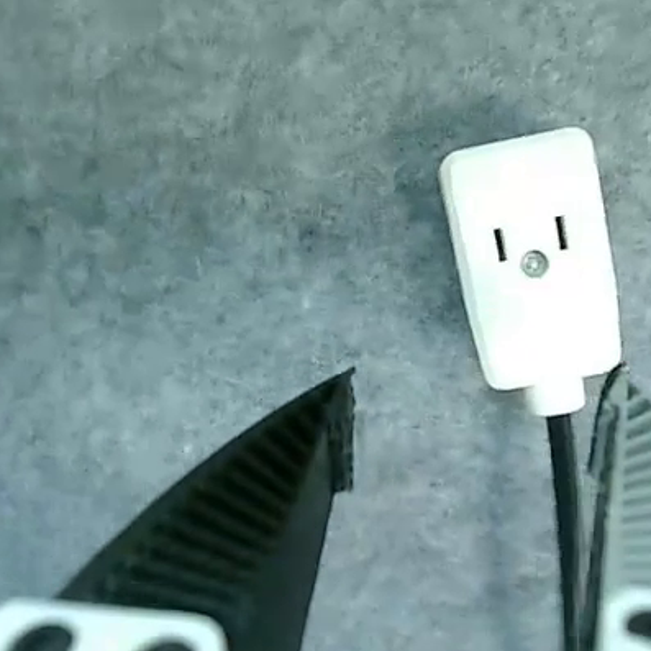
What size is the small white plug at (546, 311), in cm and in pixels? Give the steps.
Real size ≈ 5.5 cm
Opposite edges: (512, 139), (566, 412)
Size in the image = sqrt((566 - 512)^2 + (412 - 139)^2) = 278 px
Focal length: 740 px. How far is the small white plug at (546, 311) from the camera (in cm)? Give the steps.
Distance from the camera = focal length * real size / size in the image = 740 * 5.5 / 278 = 14.6 cm
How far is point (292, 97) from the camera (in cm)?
16.1
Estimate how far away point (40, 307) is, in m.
0.173
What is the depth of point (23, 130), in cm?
16.7
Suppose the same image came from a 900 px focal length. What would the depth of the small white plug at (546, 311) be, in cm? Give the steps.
Distance from the camera = focal length * real size / size in the image = 900 * 5.5 / 278 = 17.8 cm
